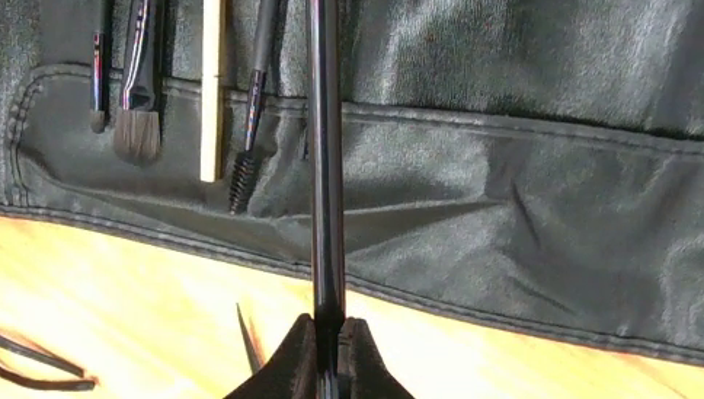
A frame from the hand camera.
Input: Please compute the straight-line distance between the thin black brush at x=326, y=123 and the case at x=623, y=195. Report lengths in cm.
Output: approximately 13.1 centimeters
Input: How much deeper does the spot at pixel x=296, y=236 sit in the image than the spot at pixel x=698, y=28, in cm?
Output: approximately 6.0 centimeters
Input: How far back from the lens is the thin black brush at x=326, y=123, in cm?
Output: approximately 12.1 centimeters
